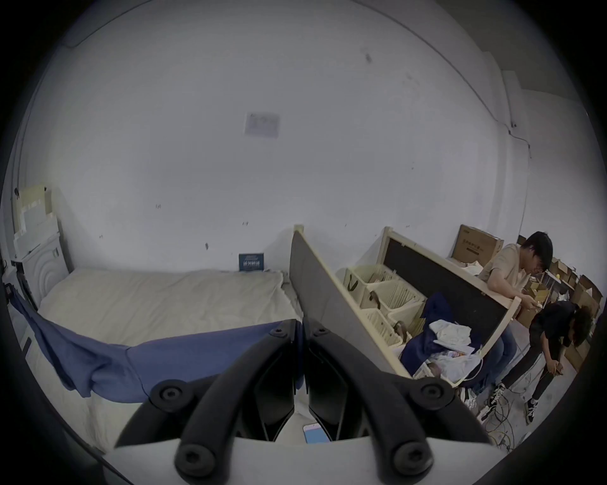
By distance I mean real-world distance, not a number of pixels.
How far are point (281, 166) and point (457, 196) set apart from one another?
6.979ft

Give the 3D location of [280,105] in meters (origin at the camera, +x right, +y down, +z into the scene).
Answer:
(-0.142, -0.858, 0.900)

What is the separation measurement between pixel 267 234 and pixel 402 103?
5.070 ft

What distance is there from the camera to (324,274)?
65.9 centimetres

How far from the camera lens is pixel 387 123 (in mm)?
1105

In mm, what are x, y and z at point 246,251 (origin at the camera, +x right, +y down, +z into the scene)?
(-391, 58, 1192)

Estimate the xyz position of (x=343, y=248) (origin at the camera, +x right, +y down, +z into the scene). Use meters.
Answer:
(0.318, 0.042, 1.407)

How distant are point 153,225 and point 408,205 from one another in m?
2.051

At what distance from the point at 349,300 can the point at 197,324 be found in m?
0.671

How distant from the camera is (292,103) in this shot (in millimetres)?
909

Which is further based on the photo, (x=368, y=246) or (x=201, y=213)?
(x=368, y=246)

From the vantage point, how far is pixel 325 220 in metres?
1.279

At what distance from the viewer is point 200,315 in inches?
28.47

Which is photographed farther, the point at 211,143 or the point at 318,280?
the point at 211,143

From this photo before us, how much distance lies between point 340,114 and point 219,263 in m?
1.325

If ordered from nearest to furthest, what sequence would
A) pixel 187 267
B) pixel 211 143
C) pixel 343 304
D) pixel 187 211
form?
pixel 343 304 → pixel 211 143 → pixel 187 211 → pixel 187 267

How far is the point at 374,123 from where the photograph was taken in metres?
1.085

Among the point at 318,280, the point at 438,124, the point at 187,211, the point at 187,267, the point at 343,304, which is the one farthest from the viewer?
the point at 438,124

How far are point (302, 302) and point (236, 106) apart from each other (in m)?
1.185

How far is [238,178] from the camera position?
1012 millimetres

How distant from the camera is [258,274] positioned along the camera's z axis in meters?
1.143

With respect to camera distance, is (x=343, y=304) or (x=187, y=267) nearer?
(x=343, y=304)

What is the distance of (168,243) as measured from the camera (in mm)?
1003
